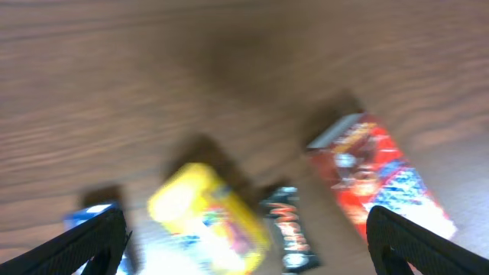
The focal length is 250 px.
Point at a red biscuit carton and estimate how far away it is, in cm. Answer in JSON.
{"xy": [370, 176], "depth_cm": 22.0}
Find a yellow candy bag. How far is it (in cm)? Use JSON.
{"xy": [195, 205], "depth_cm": 18.9}
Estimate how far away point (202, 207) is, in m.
0.190
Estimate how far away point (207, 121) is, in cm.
24.6
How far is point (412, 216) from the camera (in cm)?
22.3
